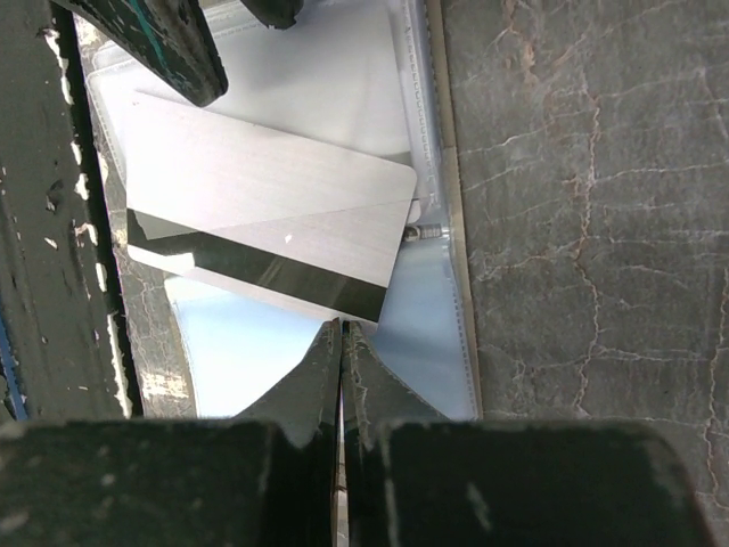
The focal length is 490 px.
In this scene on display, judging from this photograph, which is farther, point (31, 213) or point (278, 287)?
point (31, 213)

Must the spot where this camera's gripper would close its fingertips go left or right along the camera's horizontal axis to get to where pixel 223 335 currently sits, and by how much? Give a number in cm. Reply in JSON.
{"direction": "left", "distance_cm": 4.2}

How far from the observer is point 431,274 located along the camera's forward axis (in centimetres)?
14.4

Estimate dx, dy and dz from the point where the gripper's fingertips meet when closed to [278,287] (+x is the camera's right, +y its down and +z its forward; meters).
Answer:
(-0.020, -0.013, 0.005)

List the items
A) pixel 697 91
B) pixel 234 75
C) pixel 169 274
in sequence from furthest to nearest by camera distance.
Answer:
pixel 169 274 > pixel 234 75 > pixel 697 91

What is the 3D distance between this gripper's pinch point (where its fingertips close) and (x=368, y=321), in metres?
0.009

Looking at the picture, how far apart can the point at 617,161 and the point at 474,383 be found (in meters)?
0.073

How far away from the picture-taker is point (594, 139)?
4.94 inches

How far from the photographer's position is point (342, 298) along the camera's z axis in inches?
5.90

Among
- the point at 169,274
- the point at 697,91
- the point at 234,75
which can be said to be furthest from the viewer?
the point at 169,274

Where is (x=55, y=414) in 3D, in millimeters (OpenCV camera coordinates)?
(-136, 62, 209)

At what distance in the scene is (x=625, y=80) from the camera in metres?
0.120

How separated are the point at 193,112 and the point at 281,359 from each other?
0.271 ft

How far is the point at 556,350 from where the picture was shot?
142 millimetres

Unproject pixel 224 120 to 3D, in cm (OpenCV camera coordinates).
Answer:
(-4.0, -4.4, 14.0)

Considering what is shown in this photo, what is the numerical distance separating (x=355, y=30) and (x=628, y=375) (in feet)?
0.392

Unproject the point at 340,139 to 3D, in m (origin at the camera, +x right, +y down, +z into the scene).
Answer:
(-0.007, -0.037, 0.135)

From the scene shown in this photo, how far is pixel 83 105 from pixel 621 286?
0.179m

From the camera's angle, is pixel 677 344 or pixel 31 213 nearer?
pixel 677 344

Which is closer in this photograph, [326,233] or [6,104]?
[326,233]

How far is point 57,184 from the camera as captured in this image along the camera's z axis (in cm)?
17.7

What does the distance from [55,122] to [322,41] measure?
0.106 metres

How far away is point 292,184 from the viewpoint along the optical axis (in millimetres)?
141

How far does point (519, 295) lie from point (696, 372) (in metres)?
0.049

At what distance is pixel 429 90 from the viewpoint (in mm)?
130

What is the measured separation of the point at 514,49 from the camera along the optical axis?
125 mm

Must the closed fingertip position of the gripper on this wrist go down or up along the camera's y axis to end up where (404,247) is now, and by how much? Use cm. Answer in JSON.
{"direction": "up", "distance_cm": 2.5}
